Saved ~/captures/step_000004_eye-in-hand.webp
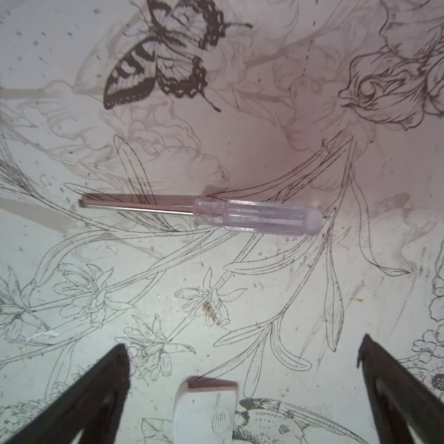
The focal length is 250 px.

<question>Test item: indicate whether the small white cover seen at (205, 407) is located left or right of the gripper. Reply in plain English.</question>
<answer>Left, no doubt.</answer>
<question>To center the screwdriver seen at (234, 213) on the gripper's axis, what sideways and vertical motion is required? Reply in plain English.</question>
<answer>I'd say 0.5 cm left and 1.8 cm up.</answer>
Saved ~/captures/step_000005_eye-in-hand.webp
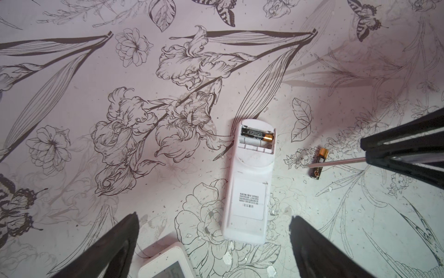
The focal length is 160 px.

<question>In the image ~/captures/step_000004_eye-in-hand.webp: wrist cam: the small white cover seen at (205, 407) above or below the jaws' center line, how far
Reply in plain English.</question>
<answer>10.2 cm down relative to the gripper axis.</answer>
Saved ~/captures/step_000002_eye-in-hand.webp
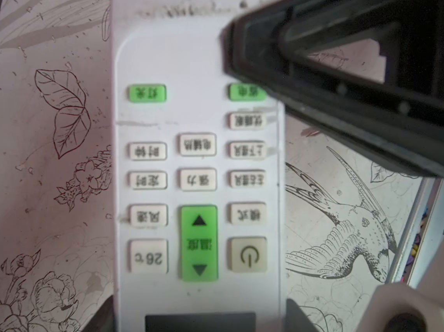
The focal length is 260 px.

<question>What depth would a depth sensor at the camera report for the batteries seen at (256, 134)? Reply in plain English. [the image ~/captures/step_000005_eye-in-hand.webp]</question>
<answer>About 21.9 cm.</answer>
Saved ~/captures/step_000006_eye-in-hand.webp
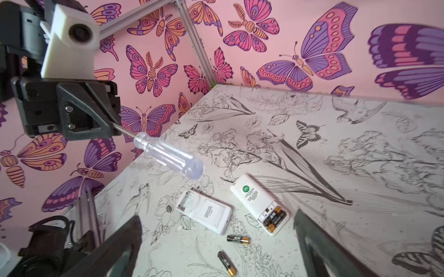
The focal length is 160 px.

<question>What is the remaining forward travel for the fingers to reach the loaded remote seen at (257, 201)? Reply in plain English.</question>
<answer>16.8 cm ahead.</answer>
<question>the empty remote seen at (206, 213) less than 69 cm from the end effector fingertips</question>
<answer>yes</answer>
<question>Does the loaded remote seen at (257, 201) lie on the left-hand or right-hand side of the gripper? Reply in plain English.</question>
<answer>My answer: right.</answer>
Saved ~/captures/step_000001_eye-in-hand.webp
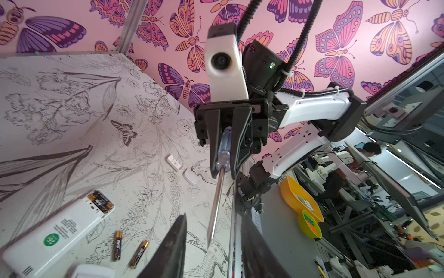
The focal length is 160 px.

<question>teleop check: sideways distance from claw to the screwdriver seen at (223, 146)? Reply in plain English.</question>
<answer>Probably 1.3 cm right.</answer>
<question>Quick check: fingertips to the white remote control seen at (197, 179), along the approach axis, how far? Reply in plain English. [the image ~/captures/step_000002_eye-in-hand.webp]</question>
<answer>About 0.8 cm, forward only.</answer>
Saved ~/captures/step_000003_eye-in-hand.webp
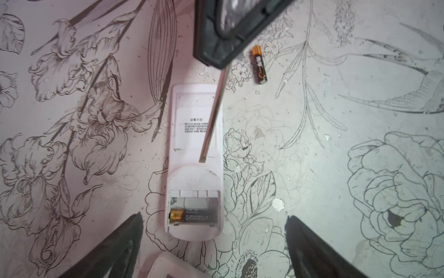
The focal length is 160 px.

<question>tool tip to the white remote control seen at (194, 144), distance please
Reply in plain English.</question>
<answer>7.9 cm from the fingertips.</answer>
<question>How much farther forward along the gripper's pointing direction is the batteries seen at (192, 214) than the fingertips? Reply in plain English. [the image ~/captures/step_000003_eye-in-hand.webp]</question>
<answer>4.2 cm ahead.</answer>
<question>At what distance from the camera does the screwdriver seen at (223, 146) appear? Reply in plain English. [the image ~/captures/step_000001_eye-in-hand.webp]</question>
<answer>16.6 cm.</answer>
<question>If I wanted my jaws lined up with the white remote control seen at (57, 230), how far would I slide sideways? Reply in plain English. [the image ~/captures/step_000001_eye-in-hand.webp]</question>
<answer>23.3 cm left.</answer>
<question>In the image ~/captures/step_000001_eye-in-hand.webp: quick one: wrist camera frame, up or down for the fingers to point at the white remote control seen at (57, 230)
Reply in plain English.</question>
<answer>Go down to aim at the white remote control seen at (57, 230).</answer>
